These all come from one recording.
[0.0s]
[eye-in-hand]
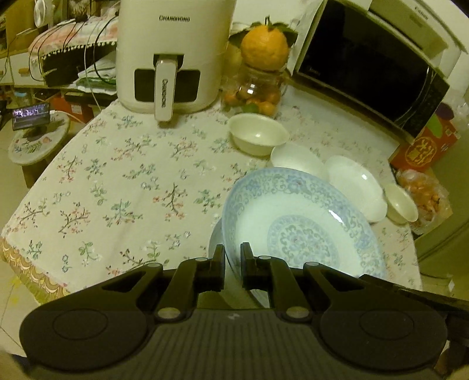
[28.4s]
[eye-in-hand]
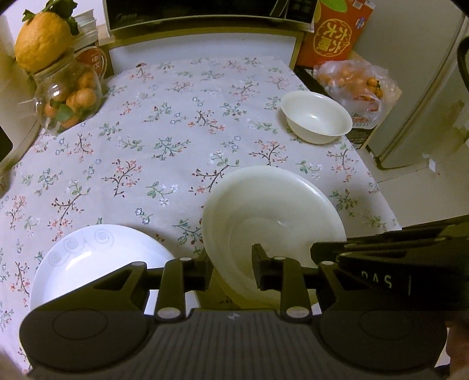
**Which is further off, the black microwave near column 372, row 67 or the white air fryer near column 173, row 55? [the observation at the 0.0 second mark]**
black microwave

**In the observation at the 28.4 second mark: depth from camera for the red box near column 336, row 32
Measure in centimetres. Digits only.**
51.9

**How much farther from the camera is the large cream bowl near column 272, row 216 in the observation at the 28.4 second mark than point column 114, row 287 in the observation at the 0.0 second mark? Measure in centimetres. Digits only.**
12.6

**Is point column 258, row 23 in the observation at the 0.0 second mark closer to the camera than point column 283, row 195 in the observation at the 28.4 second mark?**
No

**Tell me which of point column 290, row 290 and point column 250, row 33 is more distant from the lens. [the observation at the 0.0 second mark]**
point column 250, row 33

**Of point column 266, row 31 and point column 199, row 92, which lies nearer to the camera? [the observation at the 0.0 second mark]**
point column 266, row 31

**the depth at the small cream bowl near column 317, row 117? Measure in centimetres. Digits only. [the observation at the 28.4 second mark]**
34.4

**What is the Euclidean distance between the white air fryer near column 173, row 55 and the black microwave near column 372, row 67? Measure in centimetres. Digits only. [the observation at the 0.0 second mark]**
49.0

